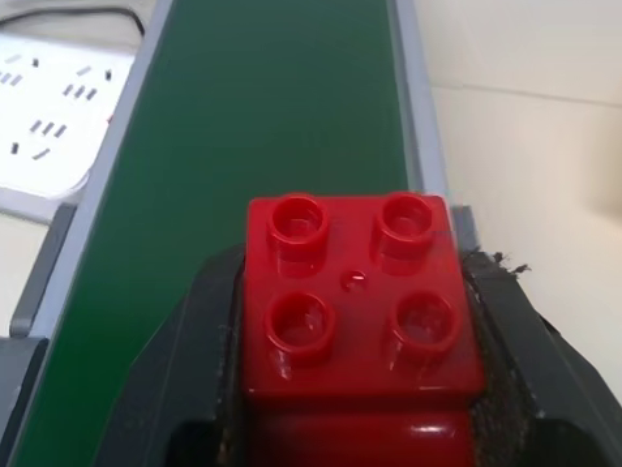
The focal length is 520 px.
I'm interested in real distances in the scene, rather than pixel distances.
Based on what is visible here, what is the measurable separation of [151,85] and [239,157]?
4.7 centimetres

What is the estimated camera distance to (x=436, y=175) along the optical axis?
13.7cm

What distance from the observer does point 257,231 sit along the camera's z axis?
8.9 centimetres

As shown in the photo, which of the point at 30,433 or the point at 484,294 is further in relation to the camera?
the point at 30,433

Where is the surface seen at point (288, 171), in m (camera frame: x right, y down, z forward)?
(-0.006, -0.017, 0.140)

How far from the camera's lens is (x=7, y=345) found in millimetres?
109

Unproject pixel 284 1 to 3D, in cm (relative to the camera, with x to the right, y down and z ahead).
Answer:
(-1.0, -8.9, 19.3)

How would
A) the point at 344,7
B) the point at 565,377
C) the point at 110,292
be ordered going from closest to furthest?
the point at 565,377
the point at 110,292
the point at 344,7

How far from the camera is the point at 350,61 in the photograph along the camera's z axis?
0.554 feet

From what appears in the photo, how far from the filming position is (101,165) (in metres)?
0.146

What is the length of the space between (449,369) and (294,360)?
0.021 meters

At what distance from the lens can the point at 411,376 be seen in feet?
0.234

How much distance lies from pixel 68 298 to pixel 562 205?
194 mm

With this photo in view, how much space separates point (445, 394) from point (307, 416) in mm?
19

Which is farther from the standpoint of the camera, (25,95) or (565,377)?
(25,95)

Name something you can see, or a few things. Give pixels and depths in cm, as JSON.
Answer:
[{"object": "block", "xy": [360, 303], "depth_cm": 7.7}]

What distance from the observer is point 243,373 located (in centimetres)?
7.2

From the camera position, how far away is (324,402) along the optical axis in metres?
0.071
